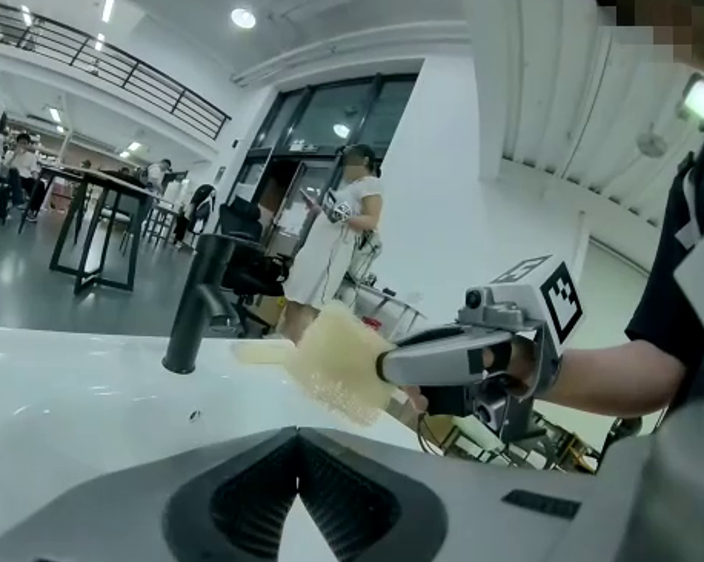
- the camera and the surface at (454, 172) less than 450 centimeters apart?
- Yep
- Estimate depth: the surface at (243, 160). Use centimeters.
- About 463 centimeters
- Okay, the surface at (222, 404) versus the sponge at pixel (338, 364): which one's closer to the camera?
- The sponge at pixel (338, 364)
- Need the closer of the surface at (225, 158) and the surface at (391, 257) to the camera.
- The surface at (391, 257)
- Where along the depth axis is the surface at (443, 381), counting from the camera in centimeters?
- About 16 centimeters
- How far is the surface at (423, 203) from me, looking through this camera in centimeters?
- About 264 centimeters
